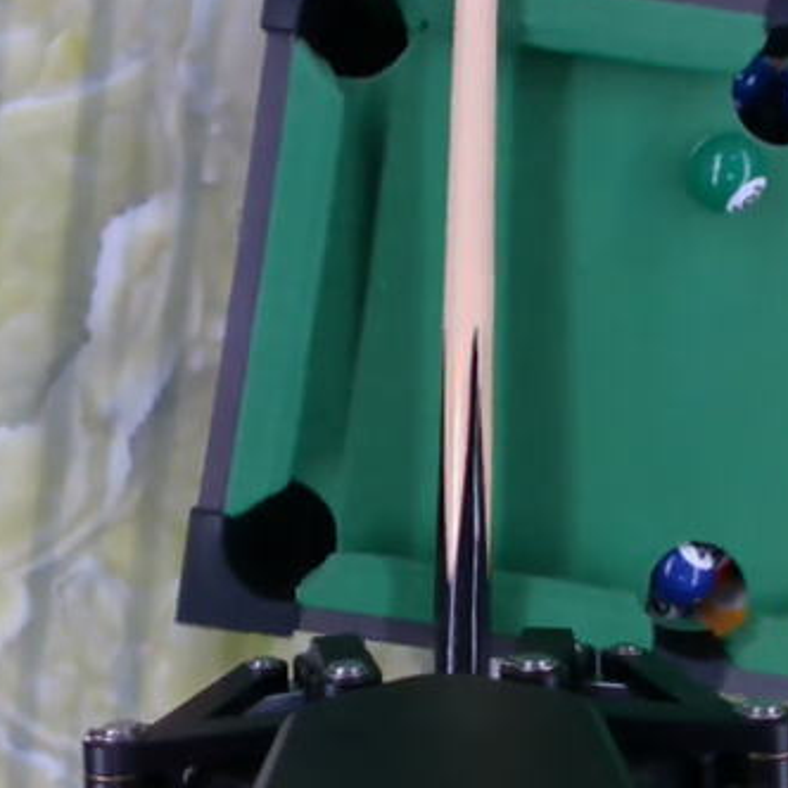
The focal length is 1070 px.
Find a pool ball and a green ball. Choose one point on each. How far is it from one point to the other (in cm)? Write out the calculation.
Pool ball: pixel (684, 570), depth ≈ 37.8 cm
Green ball: pixel (727, 162), depth ≈ 34.6 cm
Offset in the image plane ≈ 13.8 cm
Depth offset = 37.8 - 34.6 = 3.2 cm
Straight-line distance = √(offset in the image plane² + depth offset²) = √(13.8² + 3.2²) = 14.2 cm
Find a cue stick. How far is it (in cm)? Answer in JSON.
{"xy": [464, 613], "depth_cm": 34.4}
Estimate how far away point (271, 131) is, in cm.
34.9
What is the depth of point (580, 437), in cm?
37.3
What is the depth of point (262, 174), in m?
0.349
